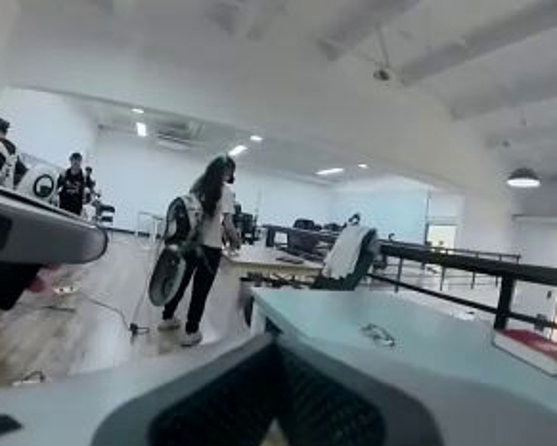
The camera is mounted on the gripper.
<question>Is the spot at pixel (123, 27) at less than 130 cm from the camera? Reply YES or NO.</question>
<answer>NO</answer>
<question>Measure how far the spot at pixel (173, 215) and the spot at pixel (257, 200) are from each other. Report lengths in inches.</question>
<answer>about 130.4 in</answer>
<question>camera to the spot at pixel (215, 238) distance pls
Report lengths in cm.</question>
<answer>about 239.8 cm</answer>
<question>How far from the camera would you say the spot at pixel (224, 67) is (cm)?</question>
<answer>about 342.2 cm</answer>
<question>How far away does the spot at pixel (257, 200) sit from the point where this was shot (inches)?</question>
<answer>about 221.4 in</answer>
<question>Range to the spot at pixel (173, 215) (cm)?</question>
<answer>about 236.9 cm</answer>
